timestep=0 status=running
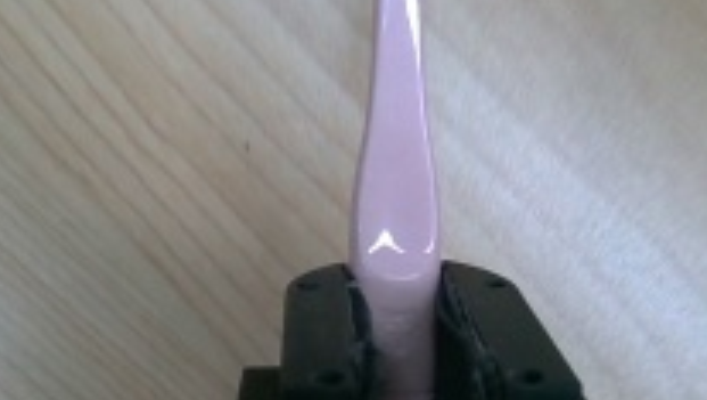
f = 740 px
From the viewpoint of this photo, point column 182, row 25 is 16.2 cm away.
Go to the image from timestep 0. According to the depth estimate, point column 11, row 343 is 15.6 cm from the camera.
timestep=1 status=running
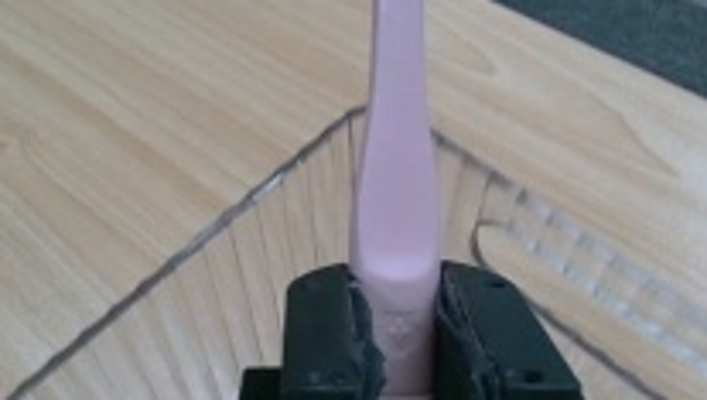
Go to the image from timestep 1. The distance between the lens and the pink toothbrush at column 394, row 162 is 10.3 cm.
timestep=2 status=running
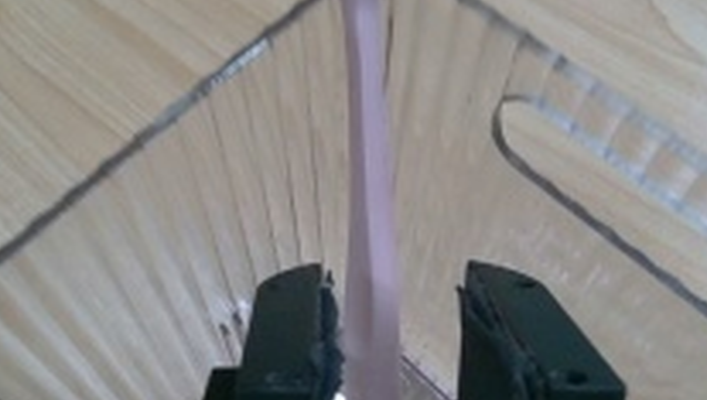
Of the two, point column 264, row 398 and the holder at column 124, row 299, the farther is the holder at column 124, row 299.
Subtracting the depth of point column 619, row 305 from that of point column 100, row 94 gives 4.0 cm.
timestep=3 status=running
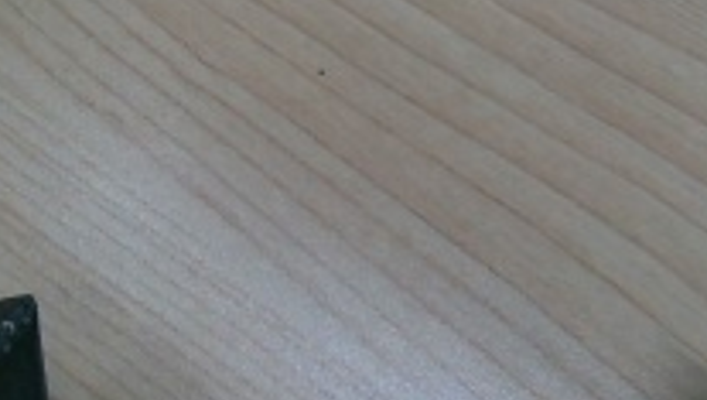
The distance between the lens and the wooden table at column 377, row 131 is 12.4 cm.
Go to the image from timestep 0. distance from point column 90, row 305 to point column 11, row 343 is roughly 1.9 cm
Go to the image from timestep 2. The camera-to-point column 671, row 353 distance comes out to 20.5 cm.
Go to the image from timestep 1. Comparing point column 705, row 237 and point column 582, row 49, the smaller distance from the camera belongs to point column 705, row 237.
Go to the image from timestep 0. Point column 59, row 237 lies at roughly 15.8 cm from the camera.
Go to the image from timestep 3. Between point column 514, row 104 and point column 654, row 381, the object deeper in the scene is point column 514, row 104.
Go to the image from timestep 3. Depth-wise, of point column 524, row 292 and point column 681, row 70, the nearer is point column 524, row 292.
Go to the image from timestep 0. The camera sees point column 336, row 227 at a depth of 15.8 cm.
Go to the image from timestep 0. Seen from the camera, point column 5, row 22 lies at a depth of 16.3 cm.
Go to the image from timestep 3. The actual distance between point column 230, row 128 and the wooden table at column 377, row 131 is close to 2.4 cm.
